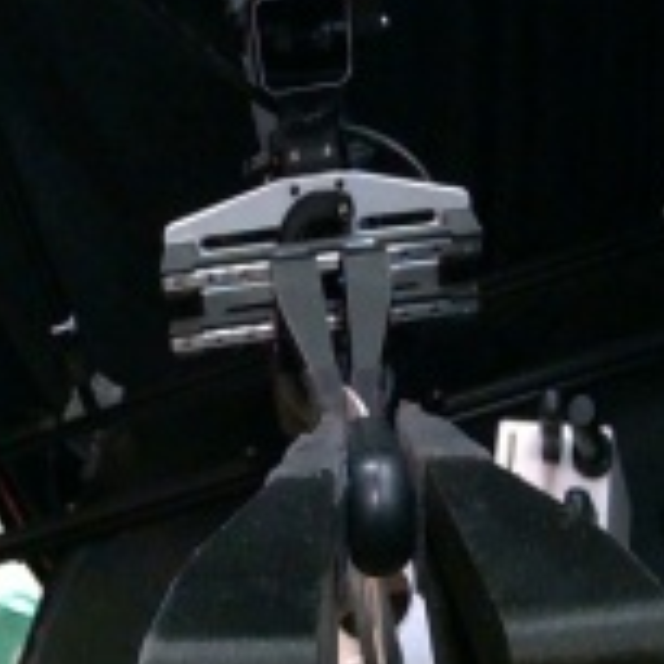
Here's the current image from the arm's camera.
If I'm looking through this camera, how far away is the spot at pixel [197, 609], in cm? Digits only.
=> 8
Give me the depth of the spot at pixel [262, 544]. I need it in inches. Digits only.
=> 4
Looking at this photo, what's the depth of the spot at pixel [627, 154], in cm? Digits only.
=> 77
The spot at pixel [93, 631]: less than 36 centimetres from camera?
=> no
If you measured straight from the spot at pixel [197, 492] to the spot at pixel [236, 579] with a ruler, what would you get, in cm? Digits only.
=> 64
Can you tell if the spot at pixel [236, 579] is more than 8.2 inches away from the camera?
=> no
